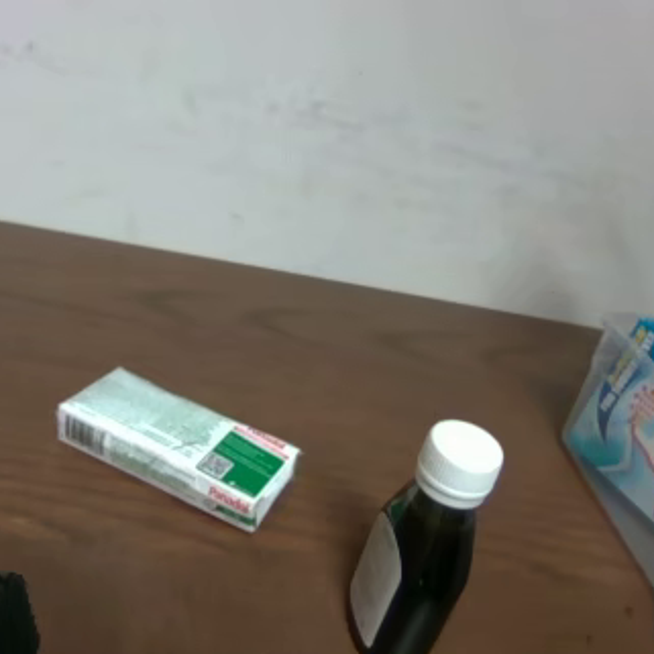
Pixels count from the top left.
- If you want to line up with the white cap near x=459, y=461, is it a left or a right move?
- Right
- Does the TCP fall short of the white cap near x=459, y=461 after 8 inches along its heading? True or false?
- False
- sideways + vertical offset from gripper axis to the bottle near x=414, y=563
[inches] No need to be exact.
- Right 1 inch / down 4 inches
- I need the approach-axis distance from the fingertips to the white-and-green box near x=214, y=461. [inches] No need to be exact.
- 8 inches
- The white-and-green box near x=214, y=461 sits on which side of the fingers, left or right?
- Left
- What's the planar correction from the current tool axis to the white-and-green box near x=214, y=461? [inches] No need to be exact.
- Left 2 inches / down 5 inches
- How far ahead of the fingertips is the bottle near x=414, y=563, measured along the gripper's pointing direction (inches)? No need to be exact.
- 5 inches
